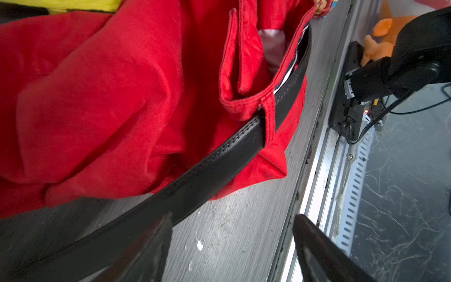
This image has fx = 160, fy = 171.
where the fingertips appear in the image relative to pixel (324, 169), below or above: Below
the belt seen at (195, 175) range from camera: 0.103 metres
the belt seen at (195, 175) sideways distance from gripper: Left by 0.023 metres
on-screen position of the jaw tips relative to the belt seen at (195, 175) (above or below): Below
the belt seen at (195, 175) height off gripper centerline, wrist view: Up by 0.019 metres
